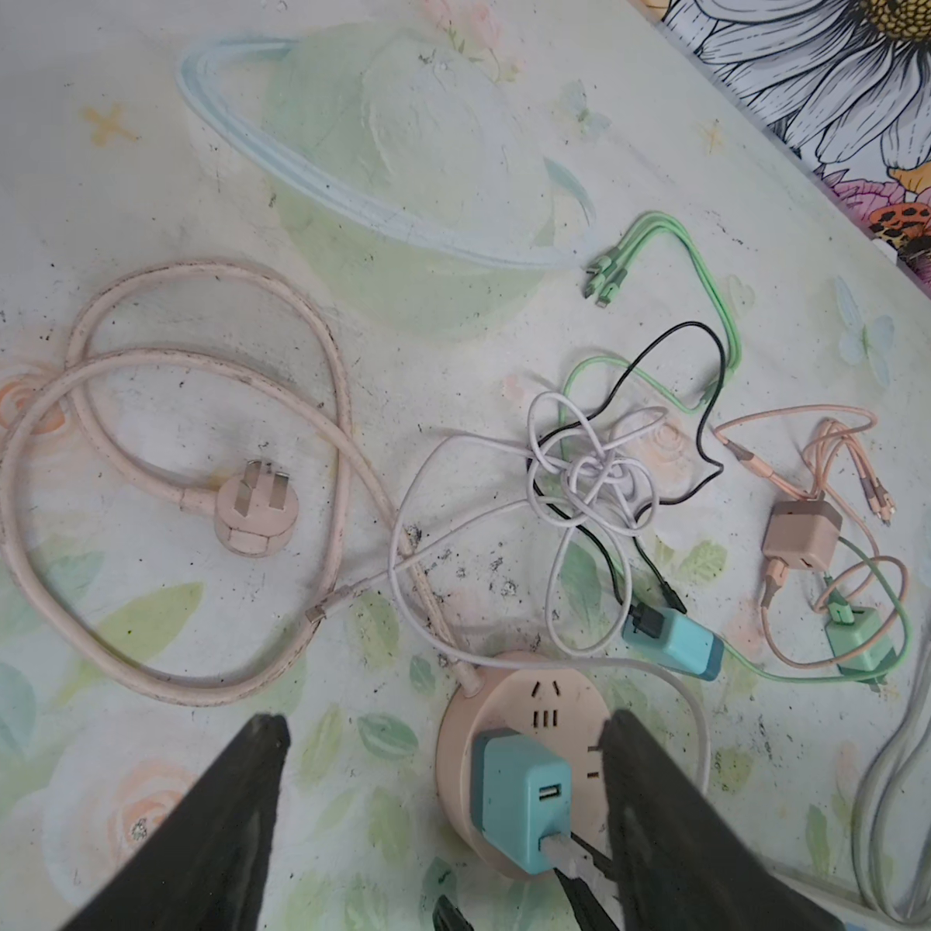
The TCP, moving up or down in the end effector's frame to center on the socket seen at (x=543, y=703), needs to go 154 mm down.
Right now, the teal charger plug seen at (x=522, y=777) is 157 mm from the gripper tips.
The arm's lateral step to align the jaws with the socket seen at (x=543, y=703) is 56 mm to the right.
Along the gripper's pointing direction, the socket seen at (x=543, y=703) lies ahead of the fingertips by 133 mm.
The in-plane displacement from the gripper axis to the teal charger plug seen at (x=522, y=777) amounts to 35 mm to the right and 131 mm down.
